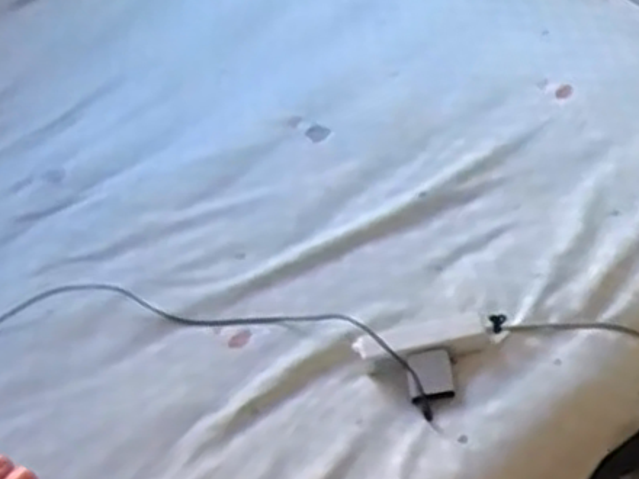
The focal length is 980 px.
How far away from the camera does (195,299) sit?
1.31 meters

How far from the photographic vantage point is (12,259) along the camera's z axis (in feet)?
4.53

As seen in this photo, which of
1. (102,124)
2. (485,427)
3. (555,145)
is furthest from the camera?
(102,124)

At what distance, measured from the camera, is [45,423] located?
119.8cm

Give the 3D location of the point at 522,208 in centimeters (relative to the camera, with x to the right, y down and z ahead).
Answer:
(27.9, -4.3, 134.2)

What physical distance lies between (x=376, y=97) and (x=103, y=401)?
25.00 inches

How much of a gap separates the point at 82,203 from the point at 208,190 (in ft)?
0.57

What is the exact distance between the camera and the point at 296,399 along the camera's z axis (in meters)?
1.18

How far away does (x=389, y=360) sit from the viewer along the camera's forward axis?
1.19 m

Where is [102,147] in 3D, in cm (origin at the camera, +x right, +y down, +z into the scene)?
(-32.0, -13.4, 153.5)

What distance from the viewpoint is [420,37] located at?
5.440ft

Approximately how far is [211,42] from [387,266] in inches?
24.34

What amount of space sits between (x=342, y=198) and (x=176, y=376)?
356mm

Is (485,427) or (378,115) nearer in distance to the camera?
(485,427)

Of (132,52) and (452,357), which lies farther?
(132,52)

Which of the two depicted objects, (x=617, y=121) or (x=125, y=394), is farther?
(x=617, y=121)

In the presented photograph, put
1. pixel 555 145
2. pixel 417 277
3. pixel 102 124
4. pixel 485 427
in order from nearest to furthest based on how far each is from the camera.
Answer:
1. pixel 485 427
2. pixel 417 277
3. pixel 555 145
4. pixel 102 124

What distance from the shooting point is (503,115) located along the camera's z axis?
1483 mm

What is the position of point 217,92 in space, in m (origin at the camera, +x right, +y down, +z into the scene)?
(-0.159, -0.232, 1.627)

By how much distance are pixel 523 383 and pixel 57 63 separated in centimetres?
99.2

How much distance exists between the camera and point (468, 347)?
3.933 ft

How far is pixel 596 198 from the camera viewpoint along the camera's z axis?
134.0 cm

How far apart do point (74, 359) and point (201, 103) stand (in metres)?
0.51
